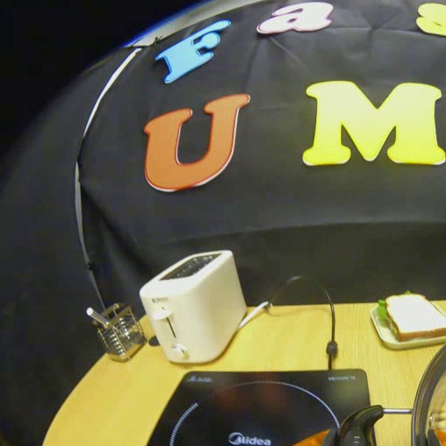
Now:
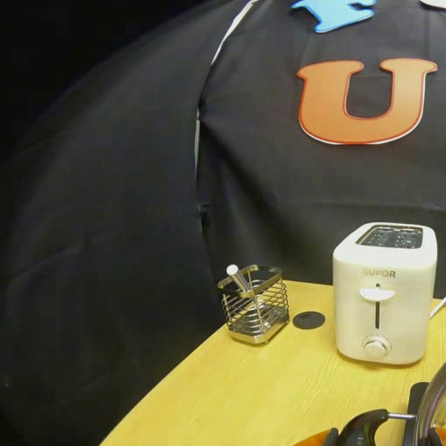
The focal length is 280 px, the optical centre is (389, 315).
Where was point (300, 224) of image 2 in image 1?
[157, 263]
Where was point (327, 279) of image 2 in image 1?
hidden
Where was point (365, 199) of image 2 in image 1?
[198, 233]
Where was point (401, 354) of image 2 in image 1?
[198, 354]
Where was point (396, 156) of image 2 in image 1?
[218, 190]
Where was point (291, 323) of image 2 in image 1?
[147, 343]
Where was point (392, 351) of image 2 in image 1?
[190, 353]
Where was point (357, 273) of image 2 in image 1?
[150, 302]
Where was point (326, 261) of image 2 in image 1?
hidden
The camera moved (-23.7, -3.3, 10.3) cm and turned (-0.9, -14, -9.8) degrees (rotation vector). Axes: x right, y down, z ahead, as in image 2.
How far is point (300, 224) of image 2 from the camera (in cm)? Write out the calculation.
Same point in image 1: (157, 263)
Lens distortion: too large to triangulate
Depth by eye ~ 57.3 cm
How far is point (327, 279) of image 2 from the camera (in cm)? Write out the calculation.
Same point in image 1: hidden, so can't triangulate
Depth by eye ~ 64.0 cm
